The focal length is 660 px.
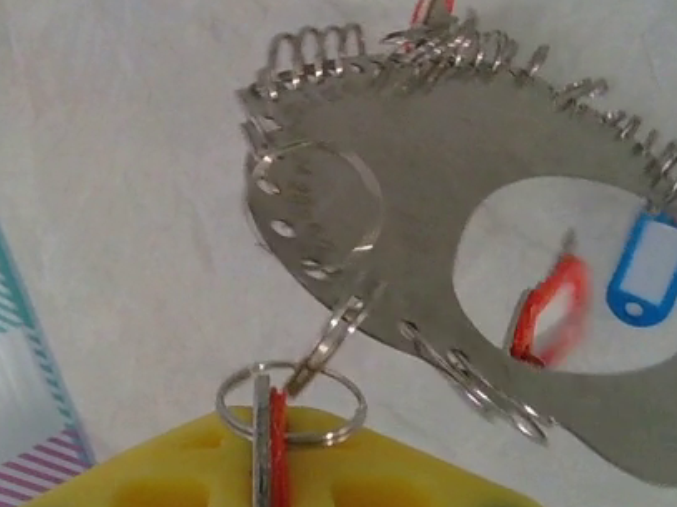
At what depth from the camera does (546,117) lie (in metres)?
0.21

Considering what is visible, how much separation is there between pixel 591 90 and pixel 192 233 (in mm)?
220

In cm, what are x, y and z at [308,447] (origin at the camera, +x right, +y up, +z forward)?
(-0.4, -2.3, 7.9)

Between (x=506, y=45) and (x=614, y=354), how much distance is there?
0.13 metres

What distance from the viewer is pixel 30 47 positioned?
40.1 cm

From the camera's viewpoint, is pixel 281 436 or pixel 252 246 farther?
pixel 252 246

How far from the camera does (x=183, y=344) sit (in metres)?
0.40

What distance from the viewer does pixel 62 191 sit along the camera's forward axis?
1.374 feet

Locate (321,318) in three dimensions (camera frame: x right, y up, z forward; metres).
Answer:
(-0.009, -0.033, 0.339)

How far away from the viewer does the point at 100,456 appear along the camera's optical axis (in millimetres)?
467

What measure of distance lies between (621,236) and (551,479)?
112 mm

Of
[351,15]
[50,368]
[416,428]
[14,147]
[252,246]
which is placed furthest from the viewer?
[50,368]

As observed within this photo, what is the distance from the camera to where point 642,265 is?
258mm

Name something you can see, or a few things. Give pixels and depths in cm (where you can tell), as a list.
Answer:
- red-headed key (278, 447): 7.6 cm
- keyring (408, 153)

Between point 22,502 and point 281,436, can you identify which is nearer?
point 281,436

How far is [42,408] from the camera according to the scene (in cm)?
48.8

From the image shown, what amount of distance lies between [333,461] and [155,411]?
376mm

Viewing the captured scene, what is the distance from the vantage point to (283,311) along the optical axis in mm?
350
